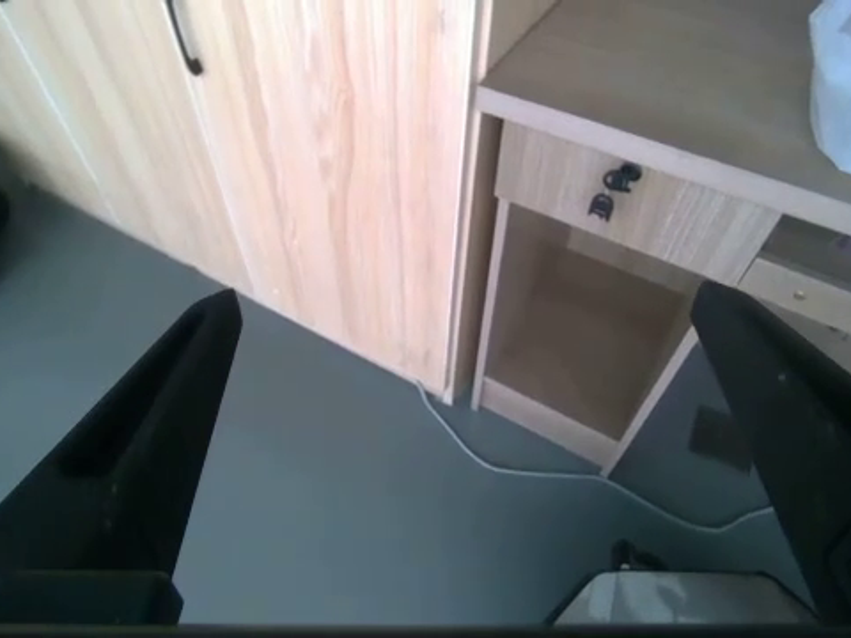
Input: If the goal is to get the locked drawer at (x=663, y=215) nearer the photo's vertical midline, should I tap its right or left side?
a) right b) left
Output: a
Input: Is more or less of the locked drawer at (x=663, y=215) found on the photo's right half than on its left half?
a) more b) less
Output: a
